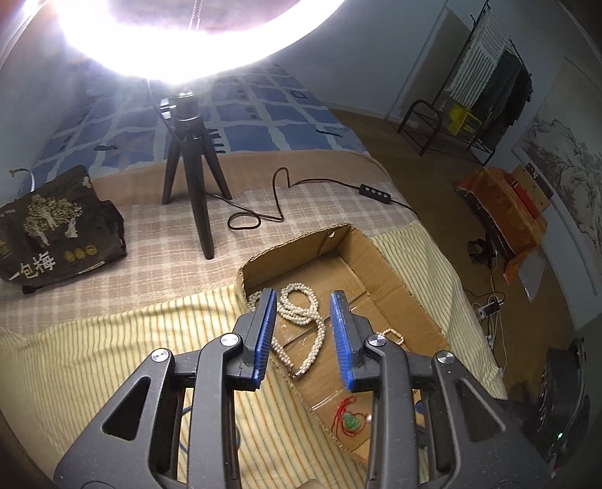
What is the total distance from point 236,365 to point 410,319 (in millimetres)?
262

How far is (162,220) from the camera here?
296mm

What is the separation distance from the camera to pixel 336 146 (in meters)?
0.574

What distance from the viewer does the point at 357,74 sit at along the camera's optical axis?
1396mm

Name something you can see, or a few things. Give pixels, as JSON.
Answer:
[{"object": "ring light", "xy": [196, 41]}]

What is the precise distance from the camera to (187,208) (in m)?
0.322

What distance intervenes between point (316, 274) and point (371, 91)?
6.085 ft

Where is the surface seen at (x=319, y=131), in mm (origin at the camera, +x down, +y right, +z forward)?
(-296, 51, 603)

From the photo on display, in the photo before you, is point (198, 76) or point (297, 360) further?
point (297, 360)

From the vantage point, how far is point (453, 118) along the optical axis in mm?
1515

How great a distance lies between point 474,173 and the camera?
1.239 m

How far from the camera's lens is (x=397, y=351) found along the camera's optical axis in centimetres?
7.0

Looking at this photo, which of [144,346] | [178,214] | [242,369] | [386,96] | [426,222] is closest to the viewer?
[242,369]

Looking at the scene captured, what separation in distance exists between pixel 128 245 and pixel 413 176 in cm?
145.9

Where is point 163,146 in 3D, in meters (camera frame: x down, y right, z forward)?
(-0.199, -0.302, 0.413)

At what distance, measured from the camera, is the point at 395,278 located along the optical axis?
0.888 ft

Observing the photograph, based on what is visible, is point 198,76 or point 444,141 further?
point 444,141

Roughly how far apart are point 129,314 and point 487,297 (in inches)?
52.12
